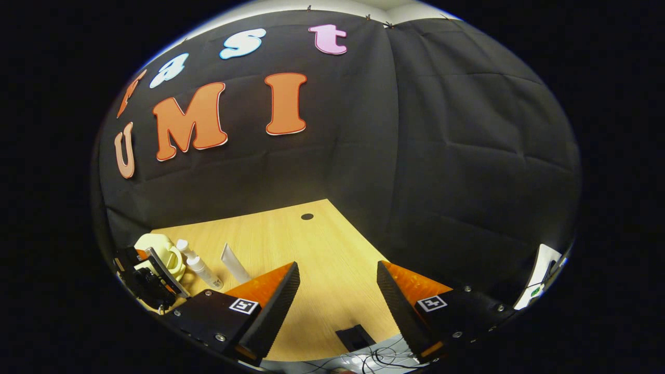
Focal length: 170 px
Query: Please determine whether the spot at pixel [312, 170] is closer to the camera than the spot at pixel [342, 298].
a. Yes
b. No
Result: b
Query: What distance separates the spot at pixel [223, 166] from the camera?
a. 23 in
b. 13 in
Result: a
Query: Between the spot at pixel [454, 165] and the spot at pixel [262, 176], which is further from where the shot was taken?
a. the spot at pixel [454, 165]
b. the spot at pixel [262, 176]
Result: b
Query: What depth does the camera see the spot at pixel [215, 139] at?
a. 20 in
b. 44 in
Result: a
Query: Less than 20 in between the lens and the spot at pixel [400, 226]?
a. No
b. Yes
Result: a
